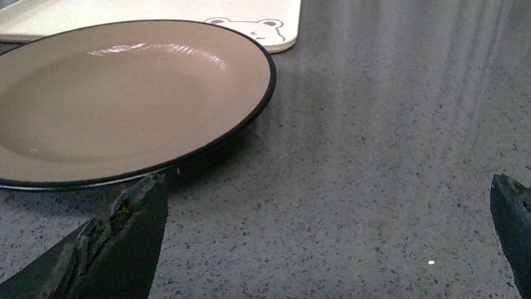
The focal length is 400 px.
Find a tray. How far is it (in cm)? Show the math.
Pixel: (148, 5)
Opposite edges: (8, 5), (299, 17)
Size in the image = sqrt((299 - 8)^2 + (17 - 5)^2) = 291 px
Actual size: about 38.9 cm
Distance from the camera = focal length * actual size / size in the image = 400 * 38.9 / 291 = 53.5 cm
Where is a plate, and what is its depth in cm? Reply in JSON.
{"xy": [108, 96], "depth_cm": 32.7}
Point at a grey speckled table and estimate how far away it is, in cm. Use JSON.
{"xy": [418, 102], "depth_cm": 36.1}
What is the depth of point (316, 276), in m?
0.205
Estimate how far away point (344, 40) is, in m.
0.483
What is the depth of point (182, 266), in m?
0.210
